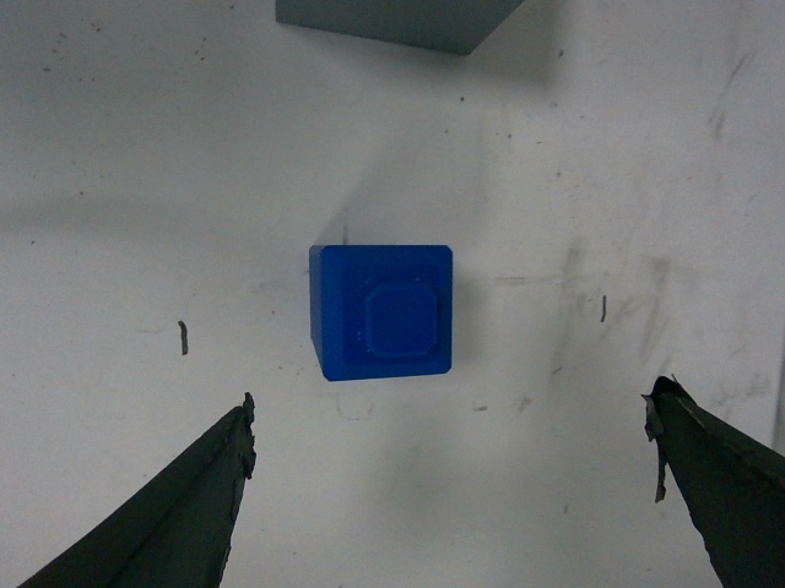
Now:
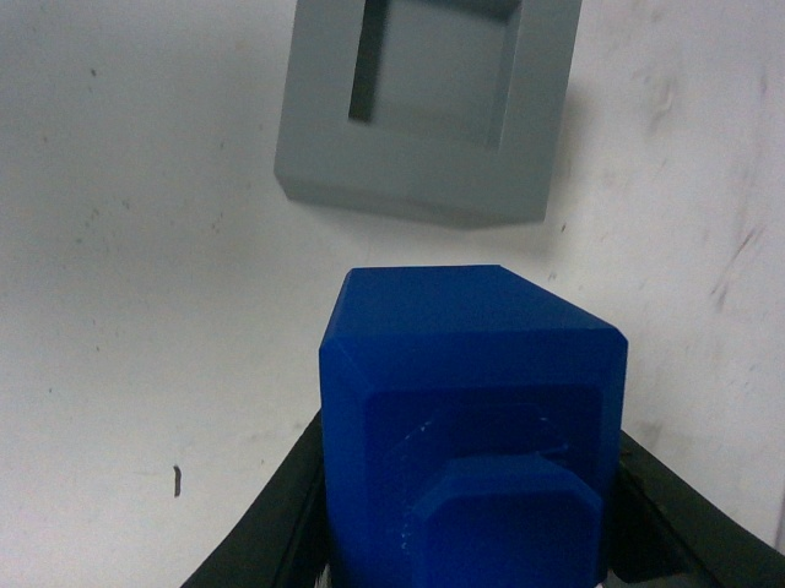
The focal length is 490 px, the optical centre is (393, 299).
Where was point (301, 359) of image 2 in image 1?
[303, 199]
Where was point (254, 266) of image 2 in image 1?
[245, 99]
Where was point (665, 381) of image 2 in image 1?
[662, 213]
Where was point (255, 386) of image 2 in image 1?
[258, 230]
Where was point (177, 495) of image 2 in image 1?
[185, 353]
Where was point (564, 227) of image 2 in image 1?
[557, 54]
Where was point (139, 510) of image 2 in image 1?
[146, 372]
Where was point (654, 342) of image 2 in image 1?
[650, 173]
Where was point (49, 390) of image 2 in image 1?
[33, 243]
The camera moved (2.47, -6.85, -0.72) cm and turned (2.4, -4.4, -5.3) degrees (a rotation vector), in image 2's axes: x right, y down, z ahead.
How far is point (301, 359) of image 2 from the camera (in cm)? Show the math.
In image 1: (303, 199)
Lens distortion: small
Without the rotation = (303, 199) rotated by (-2.4, 4.4, 5.3) degrees = (350, 215)
Shift in y = 215 - 359 = -144 px
Pixels from centre = 215 - 299 = -84 px
Depth = (focal length * move down - pixels from centre * move ahead) / shift = (490 * (-6.85) - (-84) * (-0.72)) / (-144) = (-3356.5 - 60.48) / (-144) = -3416.98 / (-144) = 23.7 cm
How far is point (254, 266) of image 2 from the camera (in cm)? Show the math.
In image 1: (245, 99)
Lens distortion: small
Without the rotation = (245, 99) rotated by (-2.4, 4.4, 5.3) degrees = (305, 115)
Shift in y = 115 - 266 = -151 px
Pixels from centre = 115 - 299 = -184 px
Depth = (focal length * move down - pixels from centre * move ahead) / shift = (490 * (-6.85) - (-184) * (-0.72)) / (-151) = (-3356.5 - 132.48) / (-151) = -3488.98 / (-151) = 23.1 cm
